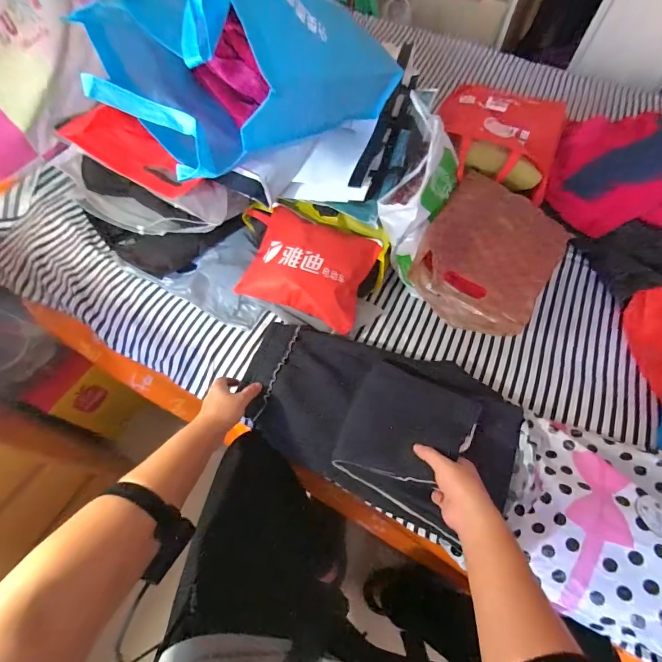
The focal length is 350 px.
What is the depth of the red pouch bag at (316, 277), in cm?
67.7
